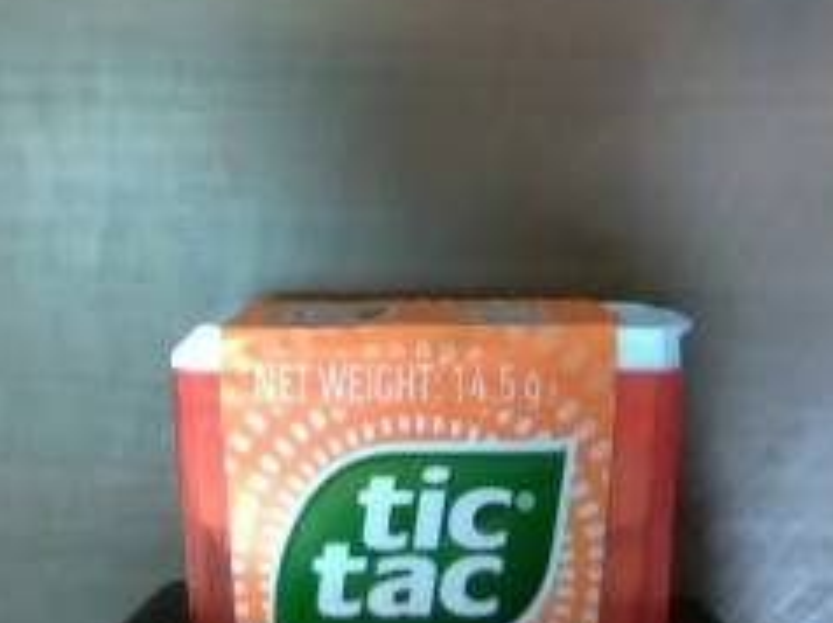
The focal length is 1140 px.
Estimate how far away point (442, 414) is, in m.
0.080
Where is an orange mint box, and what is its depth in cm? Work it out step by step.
Location: (425, 435)
Edges: (190, 584), (670, 584)
Size in pixels = 670 − 190 = 480 px
Actual size ≈ 3.5 cm
Depth = focal length × actual size ÷ size in pixels = 1140 × 3.5 ÷ 480 = 8.3 cm
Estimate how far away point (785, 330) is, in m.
0.106
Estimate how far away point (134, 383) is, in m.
0.107
